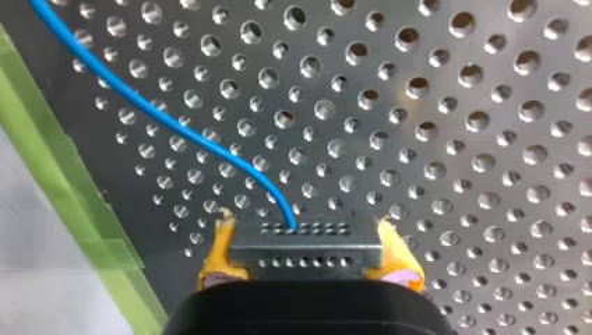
farther from camera (the grey perforated metal connector block @ [307, 240] vs the point at [198, 46]) = the point at [198, 46]
Euclidean the point at [81, 101]–the grey perforated metal connector block @ [307, 240] = 160 millimetres
depth to the point at [566, 311] = 217 millimetres
